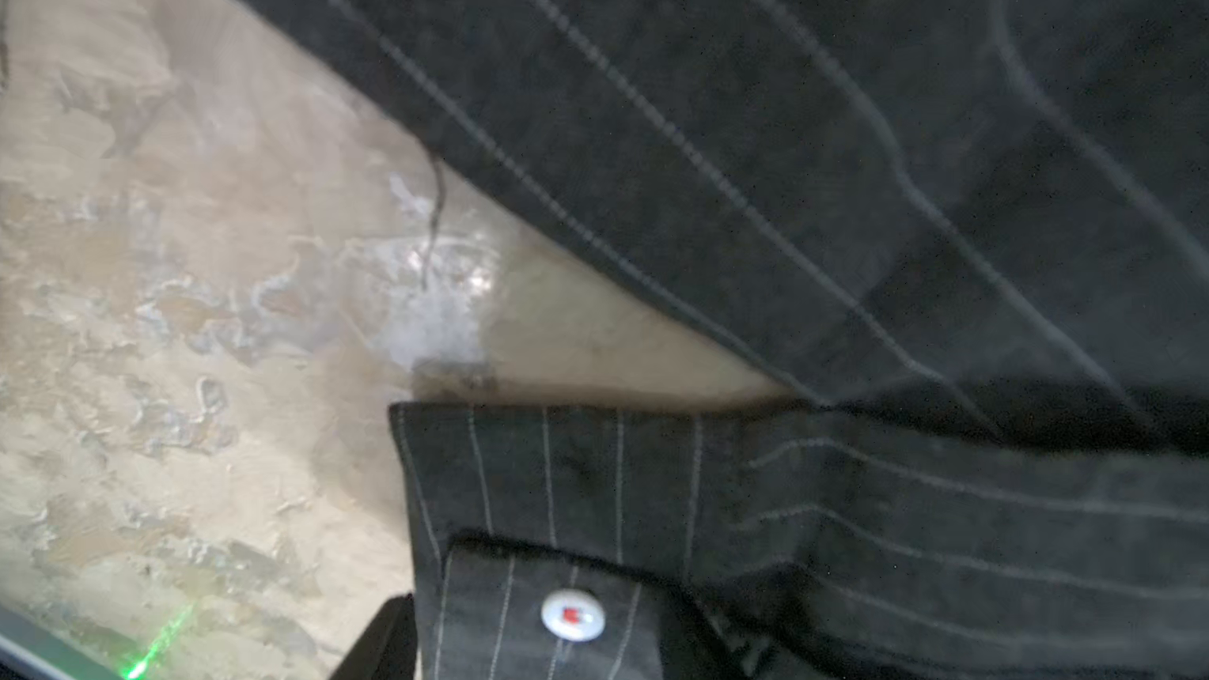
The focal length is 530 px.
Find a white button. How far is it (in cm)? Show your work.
Position in the image: (571, 615)
Edges: (540, 615), (605, 615)
Apparent span = 605 − 540 = 65 px
Real span ≈ 1.1 cm
Distance from the camera = focal length × real span ÷ apparent span = 530 × 1.1 ÷ 65 = 9.0 cm
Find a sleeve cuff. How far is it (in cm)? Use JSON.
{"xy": [547, 474], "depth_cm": 8.2}
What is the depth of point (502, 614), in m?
0.092
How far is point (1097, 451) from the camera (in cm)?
6.2
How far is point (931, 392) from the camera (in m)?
0.066
